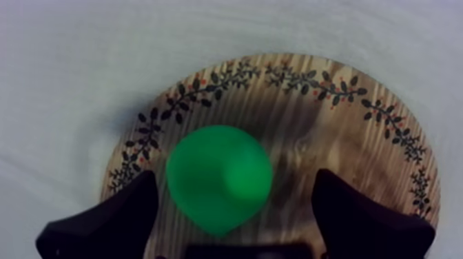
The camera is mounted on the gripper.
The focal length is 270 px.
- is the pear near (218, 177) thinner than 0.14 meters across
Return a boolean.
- True
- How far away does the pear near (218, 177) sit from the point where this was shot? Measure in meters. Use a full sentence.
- The camera is separated from the pear near (218, 177) by 0.160 meters.
